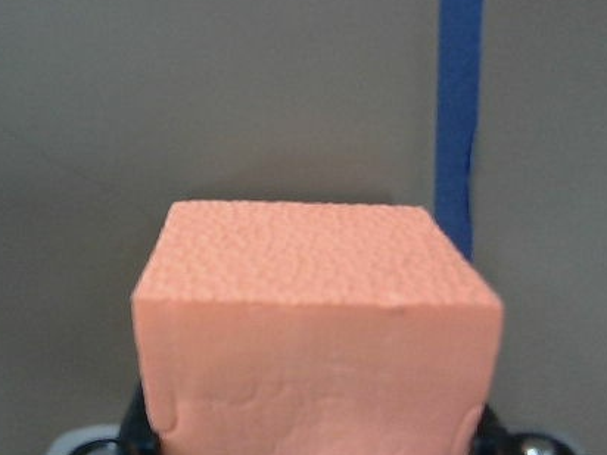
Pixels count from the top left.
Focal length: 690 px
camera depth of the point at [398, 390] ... 11.1 cm
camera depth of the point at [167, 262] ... 12.1 cm
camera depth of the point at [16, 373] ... 17.8 cm
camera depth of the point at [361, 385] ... 11.0 cm
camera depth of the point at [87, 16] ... 15.4 cm
